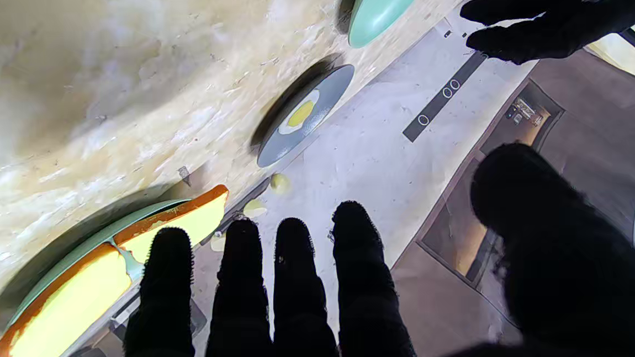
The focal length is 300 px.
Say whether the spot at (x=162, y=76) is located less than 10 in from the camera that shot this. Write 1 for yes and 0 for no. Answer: 1
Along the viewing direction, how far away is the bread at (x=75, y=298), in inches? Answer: 10 in
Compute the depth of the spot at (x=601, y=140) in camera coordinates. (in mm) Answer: 867 mm
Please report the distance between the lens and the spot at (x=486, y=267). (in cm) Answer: 67 cm
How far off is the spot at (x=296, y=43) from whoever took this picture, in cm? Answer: 26 cm
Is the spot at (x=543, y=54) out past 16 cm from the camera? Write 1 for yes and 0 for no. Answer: 1
